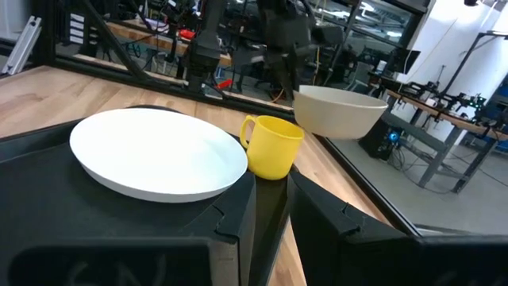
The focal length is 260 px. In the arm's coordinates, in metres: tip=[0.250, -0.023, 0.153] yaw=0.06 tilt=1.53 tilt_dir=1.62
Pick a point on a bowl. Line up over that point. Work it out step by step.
Bowl: pixel (340, 112)
Spot straight below the gripper: below the image
Error right in the image: about 0.132 m
Error up in the image: about 0.287 m
Image right, in the arm's axes = (cos(yaw), sin(yaw)) = (cos(0.06), sin(0.06)) = (0.998, 0.060)
Image up, in the arm's axes = (-sin(yaw), cos(yaw)) = (-0.060, 0.998)
Move = error right * image right + error up * image up = 0.132 * (0.998, 0.060) + 0.287 * (-0.060, 0.998) = (0.115, 0.294) m
New position = tip + move = (0.250, -0.023) + (0.115, 0.294) = (0.365, 0.271) m
Length of the move = sqrt(0.115^2 + 0.294^2) = 0.316 m
Lined up to begin with (within 0.02 m)? 0.316 >= 0.02, so no
